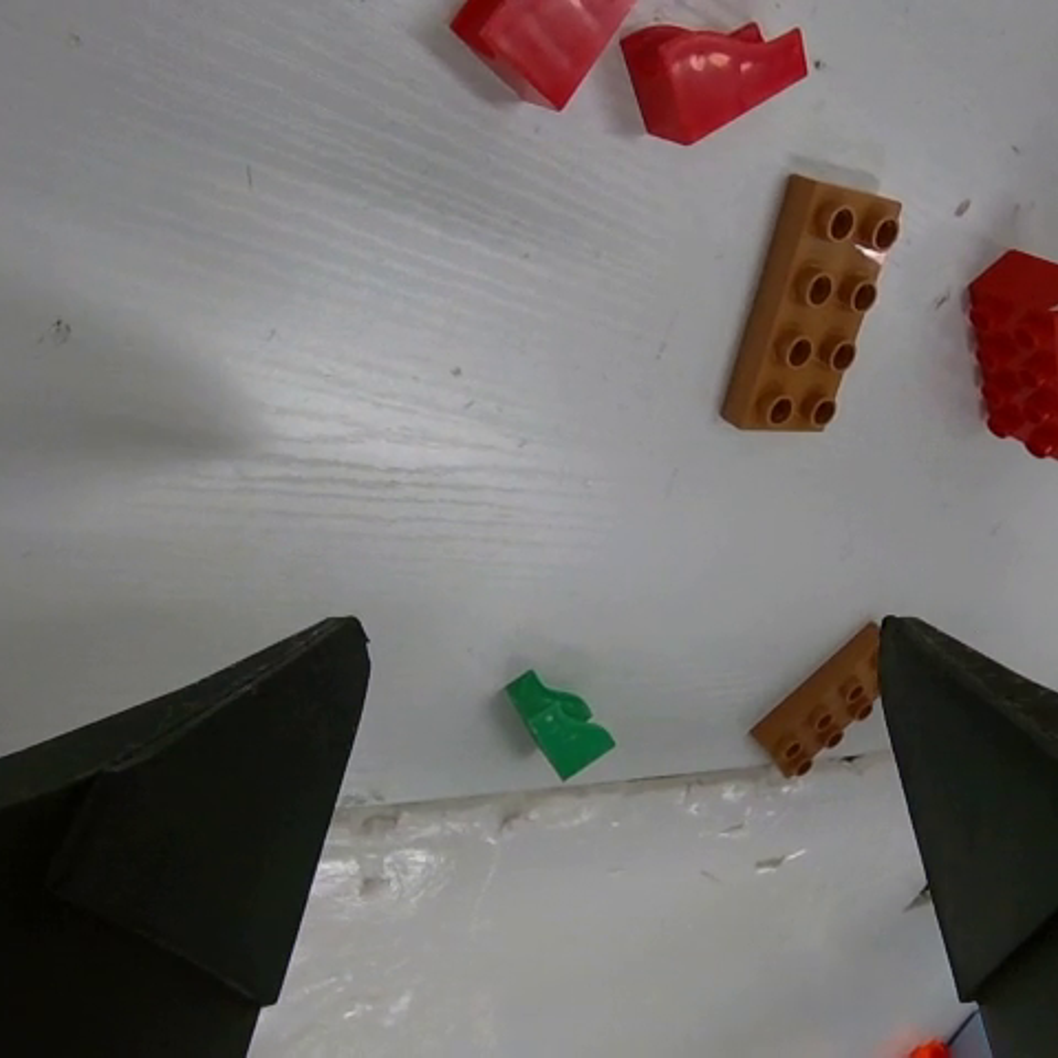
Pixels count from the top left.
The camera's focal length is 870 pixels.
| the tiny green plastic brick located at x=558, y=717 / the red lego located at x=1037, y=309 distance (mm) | 178 |
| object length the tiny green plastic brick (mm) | 33 |
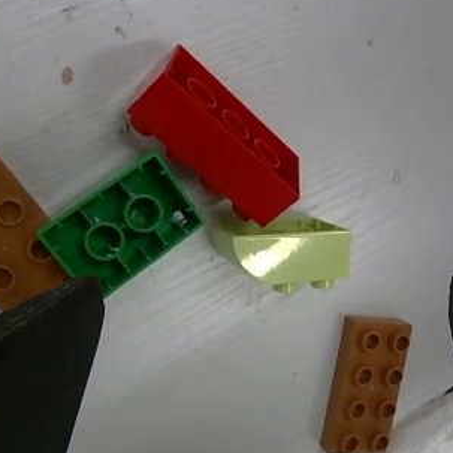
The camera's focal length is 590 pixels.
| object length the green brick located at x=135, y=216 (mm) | 47 |
